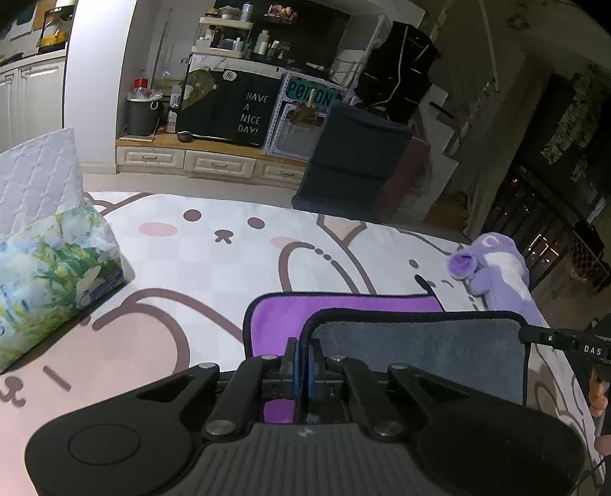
Question: From this vantage point, how far off is the surface at x=392, y=213? Tell me briefly.
Answer: The camera is separated from the surface at x=392, y=213 by 218.5 centimetres.

Question: How far back from the lens is the surface at x=196, y=246? Tell me briefly.
Answer: In this image, the depth of the surface at x=196, y=246 is roughly 31.8 centimetres.

Question: How far from the camera would you say the surface at x=136, y=327 is? Tell me briefly.
Answer: Relative to the camera, the surface at x=136, y=327 sits at a depth of 22.5 centimetres.

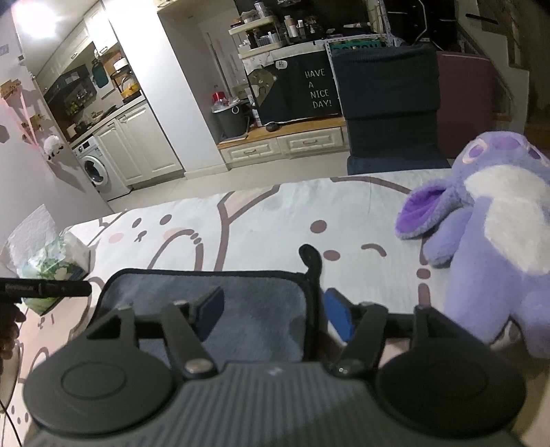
Question: From this vantage point, how far off is the surface at x=420, y=275? Tell me briefly.
Answer: The camera is separated from the surface at x=420, y=275 by 20.7 centimetres.

Question: How far back from the lens is the surface at x=475, y=161? Tell me briefly.
Answer: In this image, the depth of the surface at x=475, y=161 is roughly 18.5 centimetres.

Question: How far from the camera would you say the surface at x=89, y=140 is? Tell me briefly.
Answer: Relative to the camera, the surface at x=89, y=140 sits at a depth of 208.9 centimetres.

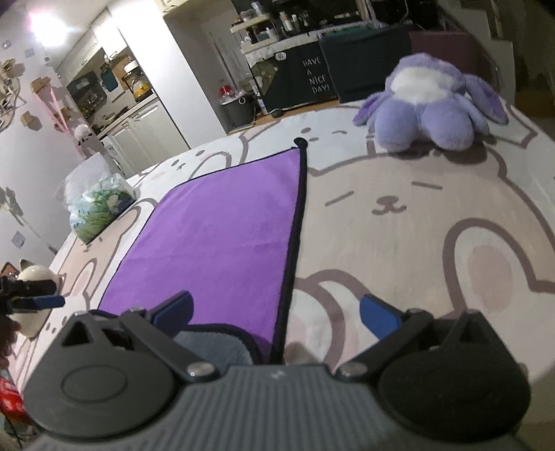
Question: From this vantage point, how far off is the surface at x=75, y=150? Tell me briefly.
Answer: The camera is separated from the surface at x=75, y=150 by 90.7 centimetres.

Question: How far back from the lens is the surface at x=335, y=65? Tell me briefly.
Answer: In this image, the depth of the surface at x=335, y=65 is roughly 86.7 centimetres.

Question: How far from the camera would you say the surface at x=282, y=442 is? Tell me briefly.
Answer: Relative to the camera, the surface at x=282, y=442 sits at a depth of 3.5 centimetres.

